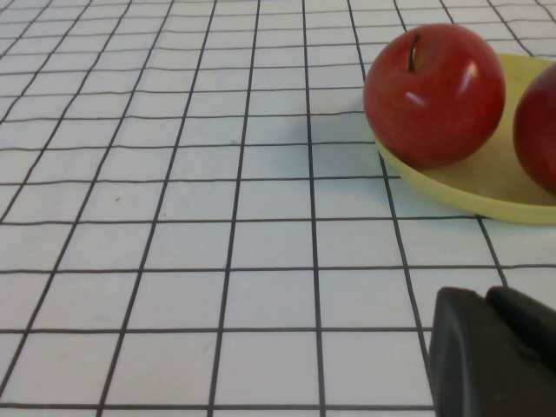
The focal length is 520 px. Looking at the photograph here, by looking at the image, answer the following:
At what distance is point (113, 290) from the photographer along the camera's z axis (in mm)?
285

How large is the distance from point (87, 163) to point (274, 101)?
0.497 ft

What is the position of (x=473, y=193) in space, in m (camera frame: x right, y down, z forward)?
(0.119, -0.014, 0.318)

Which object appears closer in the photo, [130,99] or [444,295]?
[444,295]

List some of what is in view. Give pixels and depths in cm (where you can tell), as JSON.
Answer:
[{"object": "yellow plate", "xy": [469, 186]}, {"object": "apple", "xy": [433, 91], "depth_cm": 29.1}]

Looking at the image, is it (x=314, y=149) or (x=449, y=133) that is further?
(x=314, y=149)

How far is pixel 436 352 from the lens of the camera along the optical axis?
0.374ft

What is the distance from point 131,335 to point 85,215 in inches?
4.04

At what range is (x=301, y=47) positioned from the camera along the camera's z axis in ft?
1.61

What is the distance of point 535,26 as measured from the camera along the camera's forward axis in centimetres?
48.3

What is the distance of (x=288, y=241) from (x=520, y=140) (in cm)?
14.5

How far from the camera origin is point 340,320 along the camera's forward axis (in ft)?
0.85

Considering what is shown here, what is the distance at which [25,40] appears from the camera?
1.784ft

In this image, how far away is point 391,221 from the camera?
30.9cm

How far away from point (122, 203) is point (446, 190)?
0.20m

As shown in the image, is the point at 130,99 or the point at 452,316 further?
the point at 130,99

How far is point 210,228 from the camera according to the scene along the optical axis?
0.32 metres

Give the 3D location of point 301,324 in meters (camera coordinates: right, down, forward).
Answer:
(0.013, 0.054, 0.260)
